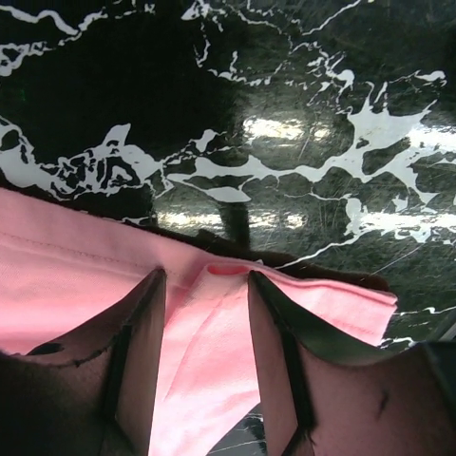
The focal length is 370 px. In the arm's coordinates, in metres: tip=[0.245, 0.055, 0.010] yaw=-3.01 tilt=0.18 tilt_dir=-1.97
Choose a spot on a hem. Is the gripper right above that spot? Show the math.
Hem: pixel (218, 270)
Where the gripper would land: (206, 280)
Offset right in the image: about 0.006 m
Offset up in the image: about 0.004 m
Image right, in the arm's axes = (cos(yaw), sin(yaw)) = (cos(-3.01), sin(-3.01)) = (-0.991, -0.131)
Image up, in the arm's axes = (-sin(yaw), cos(yaw)) = (0.131, -0.991)
Move = offset right * image right + offset up * image up = 0.006 * (-0.991, -0.131) + 0.004 * (0.131, -0.991) = (-0.005, -0.005) m
Goal = tip + move = (0.245, 0.055) + (-0.005, -0.005) = (0.240, 0.050) m
Length of the move = sqrt((-0.005)^2 + (-0.005)^2) = 0.007 m
Lined up (within 0.02 m)? 0.007 < 0.02, so yes
